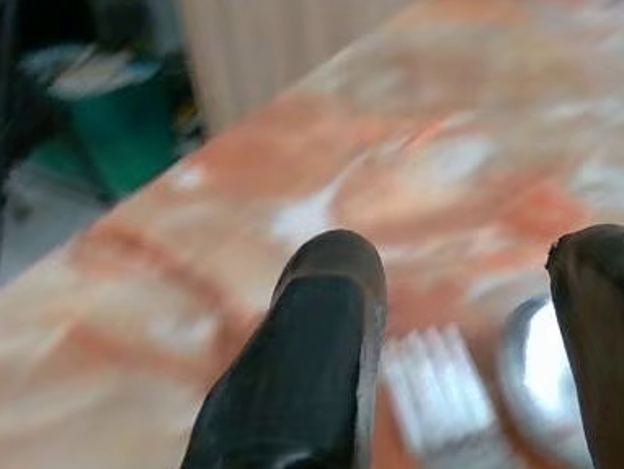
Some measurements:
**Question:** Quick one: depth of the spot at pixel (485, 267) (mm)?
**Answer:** 234 millimetres.

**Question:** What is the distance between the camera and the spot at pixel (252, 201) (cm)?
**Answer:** 28.0 centimetres.

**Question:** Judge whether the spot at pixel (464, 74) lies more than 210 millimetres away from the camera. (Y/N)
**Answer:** Y.

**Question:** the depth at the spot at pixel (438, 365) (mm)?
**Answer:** 193 millimetres.

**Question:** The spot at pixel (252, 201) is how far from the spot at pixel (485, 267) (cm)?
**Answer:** 10.3 centimetres.

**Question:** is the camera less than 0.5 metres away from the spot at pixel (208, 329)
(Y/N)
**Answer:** Y.

